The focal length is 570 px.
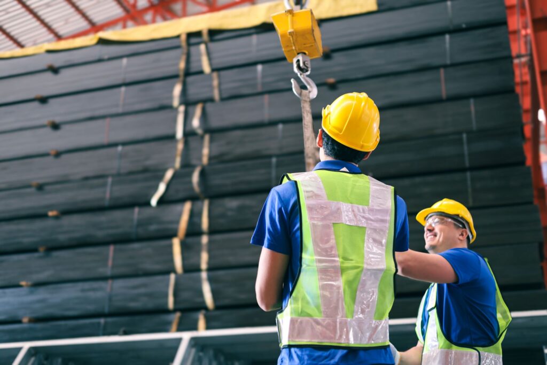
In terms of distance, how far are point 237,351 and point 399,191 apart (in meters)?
2.31

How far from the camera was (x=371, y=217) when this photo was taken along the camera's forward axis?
70.8 inches

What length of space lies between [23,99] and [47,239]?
6.74 ft

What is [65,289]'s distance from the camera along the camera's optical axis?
20.4 feet

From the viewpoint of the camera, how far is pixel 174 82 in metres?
6.82

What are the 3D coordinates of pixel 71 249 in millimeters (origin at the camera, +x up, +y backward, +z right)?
(-752, -6426, -2278)

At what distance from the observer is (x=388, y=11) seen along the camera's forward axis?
6.26 meters

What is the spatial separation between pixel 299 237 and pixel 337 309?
24 centimetres

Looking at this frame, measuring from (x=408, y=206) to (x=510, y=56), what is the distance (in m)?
1.84

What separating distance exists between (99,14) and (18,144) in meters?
9.10

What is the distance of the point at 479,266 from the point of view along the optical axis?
7.98 ft

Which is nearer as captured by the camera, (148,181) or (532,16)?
(532,16)

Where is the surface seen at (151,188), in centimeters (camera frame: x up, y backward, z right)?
(-7, -636, -136)

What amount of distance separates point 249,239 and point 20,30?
37.7ft

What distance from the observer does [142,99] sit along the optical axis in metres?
6.88

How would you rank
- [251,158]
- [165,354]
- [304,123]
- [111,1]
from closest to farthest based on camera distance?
[304,123] → [165,354] → [251,158] → [111,1]

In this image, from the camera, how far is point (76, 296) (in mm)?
6141

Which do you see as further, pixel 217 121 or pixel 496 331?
pixel 217 121

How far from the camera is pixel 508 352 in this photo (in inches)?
167

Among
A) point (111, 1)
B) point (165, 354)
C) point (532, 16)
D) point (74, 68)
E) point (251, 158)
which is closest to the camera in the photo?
point (165, 354)

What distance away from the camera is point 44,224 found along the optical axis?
21.7 feet

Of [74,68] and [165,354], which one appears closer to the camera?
[165,354]

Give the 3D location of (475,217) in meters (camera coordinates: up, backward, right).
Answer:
(-0.32, -5.29, 1.87)
